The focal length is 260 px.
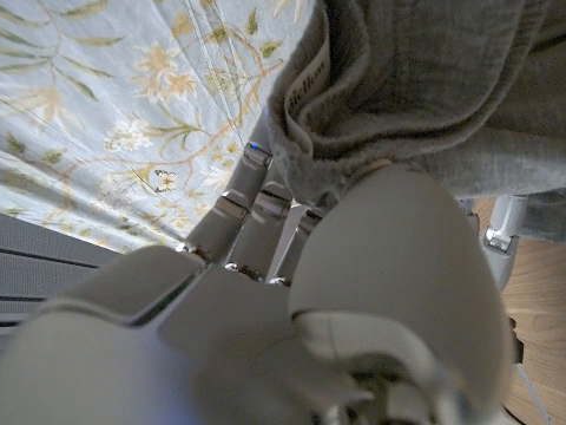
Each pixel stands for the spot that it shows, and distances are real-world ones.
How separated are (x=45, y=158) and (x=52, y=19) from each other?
0.256 m

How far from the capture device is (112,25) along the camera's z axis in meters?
0.387

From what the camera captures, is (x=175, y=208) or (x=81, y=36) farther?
(x=175, y=208)

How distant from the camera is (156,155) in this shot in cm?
60.5

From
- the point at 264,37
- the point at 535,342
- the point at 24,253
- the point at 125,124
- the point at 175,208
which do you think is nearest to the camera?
the point at 535,342

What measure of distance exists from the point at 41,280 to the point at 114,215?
35.44 inches

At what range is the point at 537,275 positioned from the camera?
289 millimetres

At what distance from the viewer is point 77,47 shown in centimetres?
39.8

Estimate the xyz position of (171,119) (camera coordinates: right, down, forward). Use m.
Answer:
(-0.213, -0.166, 0.540)

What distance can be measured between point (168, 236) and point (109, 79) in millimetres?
545

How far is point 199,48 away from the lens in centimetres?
44.5

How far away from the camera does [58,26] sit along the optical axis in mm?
373

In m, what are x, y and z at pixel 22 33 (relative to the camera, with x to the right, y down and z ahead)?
(-0.324, -0.207, 0.370)

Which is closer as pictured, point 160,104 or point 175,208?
point 160,104

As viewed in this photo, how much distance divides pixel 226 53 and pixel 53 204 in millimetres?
499

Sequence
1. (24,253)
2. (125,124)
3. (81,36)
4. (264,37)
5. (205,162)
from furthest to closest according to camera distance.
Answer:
(24,253)
(205,162)
(125,124)
(264,37)
(81,36)

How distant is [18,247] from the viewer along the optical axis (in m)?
1.236

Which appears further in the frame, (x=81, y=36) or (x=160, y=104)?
(x=160, y=104)

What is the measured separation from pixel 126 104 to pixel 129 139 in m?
0.080

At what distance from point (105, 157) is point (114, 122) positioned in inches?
3.70

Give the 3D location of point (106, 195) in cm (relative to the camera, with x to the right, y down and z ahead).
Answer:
(-40.9, -3.6, 65.9)

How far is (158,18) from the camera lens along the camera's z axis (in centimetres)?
39.5

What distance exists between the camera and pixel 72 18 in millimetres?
370
